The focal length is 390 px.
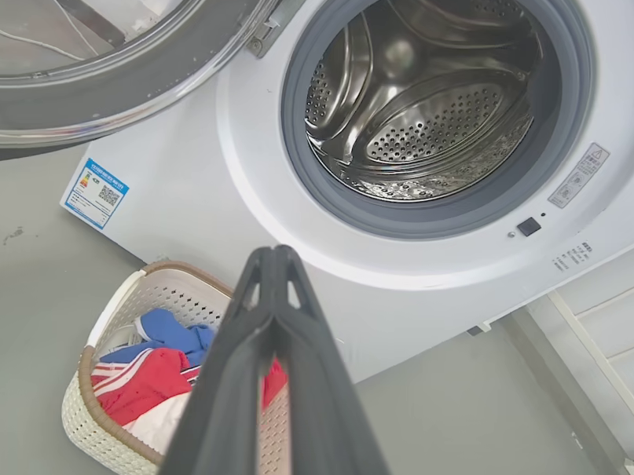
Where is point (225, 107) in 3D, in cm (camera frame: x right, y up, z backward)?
(-11.4, 16.1, -46.9)

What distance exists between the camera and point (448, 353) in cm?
123.4

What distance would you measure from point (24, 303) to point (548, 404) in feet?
5.757

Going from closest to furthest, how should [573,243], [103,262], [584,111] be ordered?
[584,111]
[573,243]
[103,262]

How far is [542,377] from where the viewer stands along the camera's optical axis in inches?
65.22

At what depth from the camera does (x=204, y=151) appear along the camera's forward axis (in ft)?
1.608

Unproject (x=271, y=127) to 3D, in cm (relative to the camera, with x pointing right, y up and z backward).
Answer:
(-5.9, 13.9, -48.3)

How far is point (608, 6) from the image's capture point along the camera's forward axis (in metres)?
0.370

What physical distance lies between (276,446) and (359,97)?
0.656 meters

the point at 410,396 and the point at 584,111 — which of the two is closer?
the point at 584,111

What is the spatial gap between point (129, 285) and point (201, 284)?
131mm

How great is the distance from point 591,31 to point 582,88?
56mm

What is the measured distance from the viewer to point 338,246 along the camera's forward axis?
57.6 cm

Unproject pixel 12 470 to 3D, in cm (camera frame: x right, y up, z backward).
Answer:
(-33.2, -25.6, -38.6)

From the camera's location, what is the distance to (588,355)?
187.4 cm

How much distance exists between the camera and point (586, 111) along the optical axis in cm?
43.3

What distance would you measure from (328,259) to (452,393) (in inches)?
29.76

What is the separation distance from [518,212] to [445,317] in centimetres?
19.5

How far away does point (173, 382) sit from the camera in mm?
444

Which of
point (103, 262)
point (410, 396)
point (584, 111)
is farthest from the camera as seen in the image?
point (410, 396)

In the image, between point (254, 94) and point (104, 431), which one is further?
point (254, 94)

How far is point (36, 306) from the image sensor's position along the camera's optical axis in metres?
0.497

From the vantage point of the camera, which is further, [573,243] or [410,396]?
[410,396]
